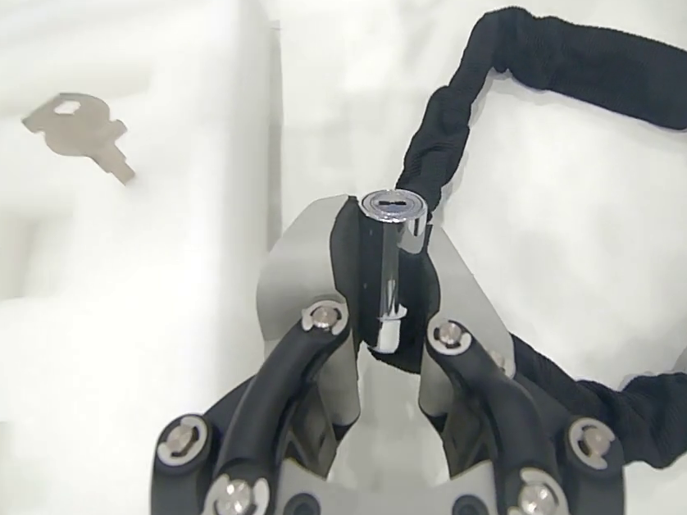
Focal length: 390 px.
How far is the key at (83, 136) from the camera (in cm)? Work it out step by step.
Real span ≈ 2.3 cm
Opposite edges: (74, 157), (100, 99)
Span in the image = sqrt((100 - 74)^2 + (157 - 99)^2) = 64 px
Depth = focal length * real span / span in the image = 390 * 2.3 / 64 = 14.0 cm
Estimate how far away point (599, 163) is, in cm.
18.5
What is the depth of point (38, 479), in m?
0.125
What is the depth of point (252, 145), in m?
0.190
